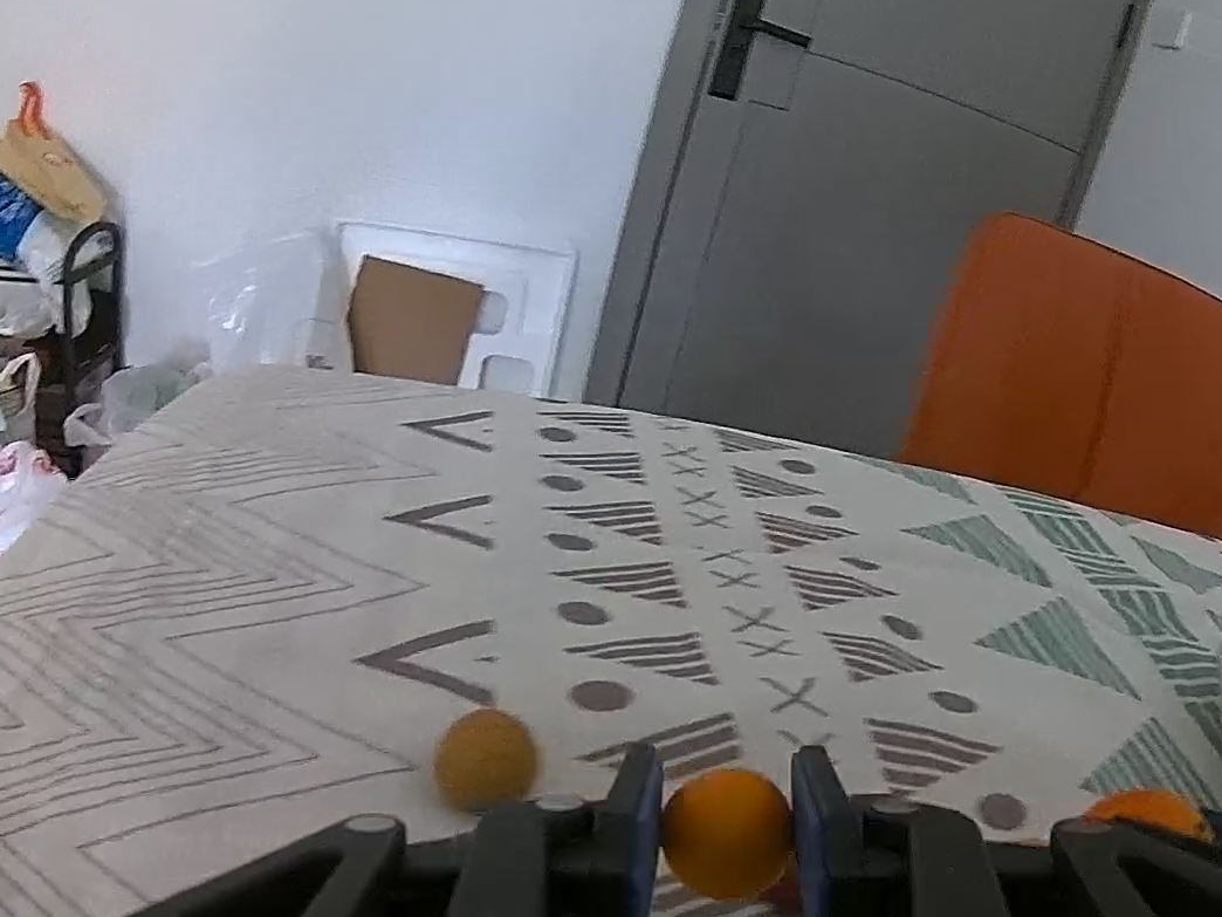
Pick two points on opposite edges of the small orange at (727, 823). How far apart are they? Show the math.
Actual size ≈ 2.1 cm
Edges: (727, 768), (727, 900)
Apparent size = 900 − 768 = 132 px
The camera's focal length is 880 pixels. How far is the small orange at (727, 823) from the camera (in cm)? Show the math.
Depth = focal length × actual size ÷ apparent size = 880 × 2.1 ÷ 132 = 14.0 cm
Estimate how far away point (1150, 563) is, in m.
0.481
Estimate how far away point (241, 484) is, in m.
0.305
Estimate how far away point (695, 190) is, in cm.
149.4
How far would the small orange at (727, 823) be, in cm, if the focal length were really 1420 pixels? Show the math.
Depth = focal length × actual size ÷ apparent size = 1420 × 2.1 ÷ 132 = 22.6 cm
